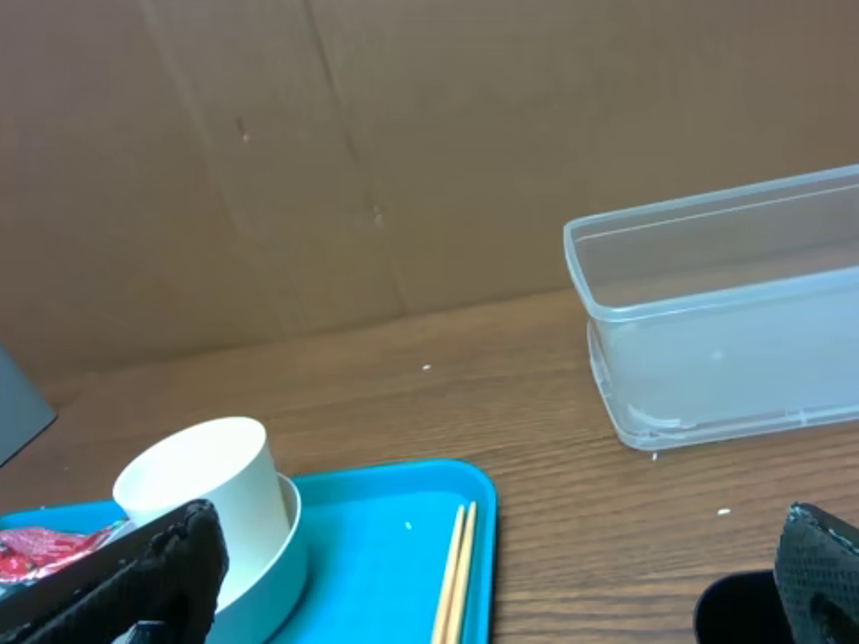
Would the white cup survive a crop that discards the right half of the image? Answer: yes
Would a small pan to the left move the white cup closer to the edge of the picture? Answer: no
